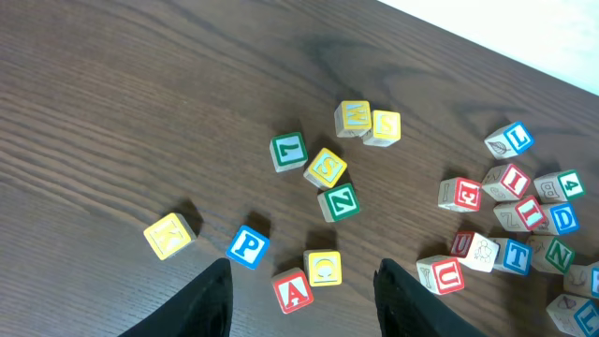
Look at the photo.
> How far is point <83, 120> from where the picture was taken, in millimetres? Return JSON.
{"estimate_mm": 298}
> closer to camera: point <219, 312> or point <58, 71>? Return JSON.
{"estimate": "point <219, 312>"}
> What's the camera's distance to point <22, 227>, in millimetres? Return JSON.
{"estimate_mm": 272}
